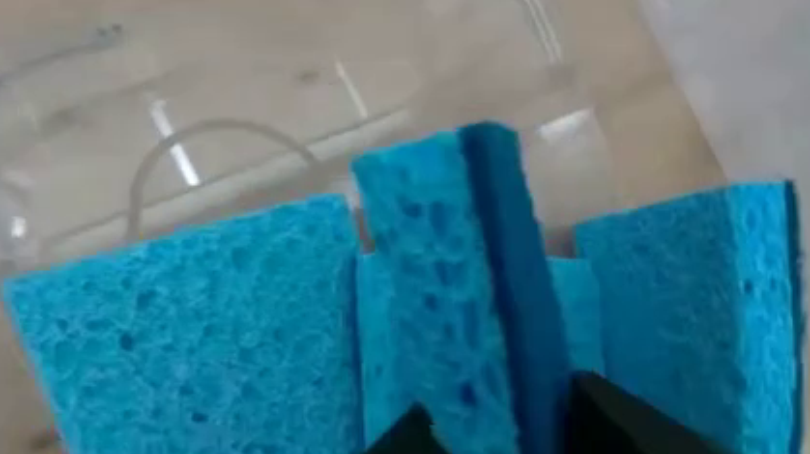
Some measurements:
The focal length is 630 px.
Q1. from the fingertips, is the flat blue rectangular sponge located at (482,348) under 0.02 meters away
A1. no

